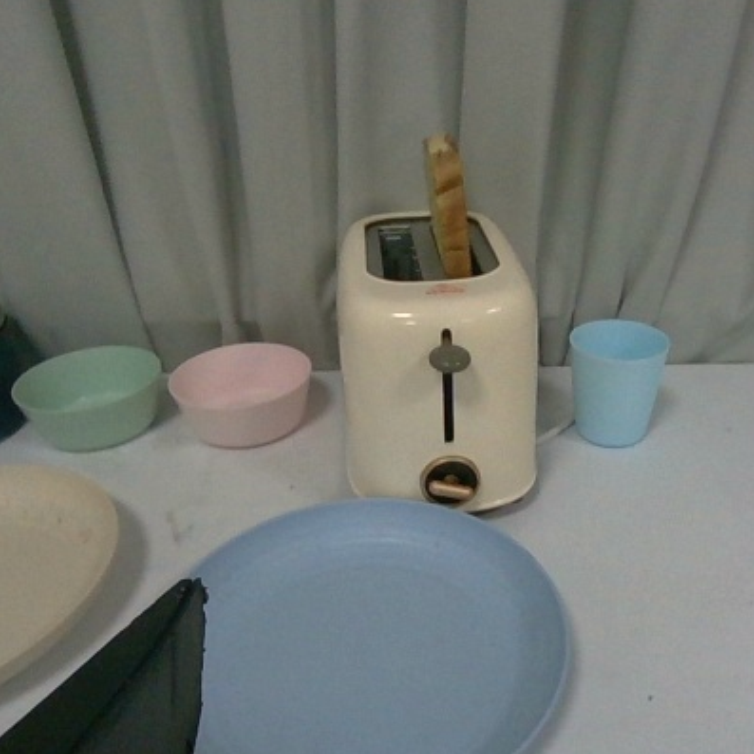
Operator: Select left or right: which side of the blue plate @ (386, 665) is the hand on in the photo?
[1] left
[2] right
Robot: [2] right
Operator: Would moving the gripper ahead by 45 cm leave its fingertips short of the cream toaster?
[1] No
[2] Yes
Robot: [1] No
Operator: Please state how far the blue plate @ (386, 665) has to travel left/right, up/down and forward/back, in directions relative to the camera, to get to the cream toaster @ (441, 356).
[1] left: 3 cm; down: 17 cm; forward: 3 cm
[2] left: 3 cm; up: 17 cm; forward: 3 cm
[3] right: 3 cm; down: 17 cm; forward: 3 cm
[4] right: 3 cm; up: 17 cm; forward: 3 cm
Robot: [4] right: 3 cm; up: 17 cm; forward: 3 cm
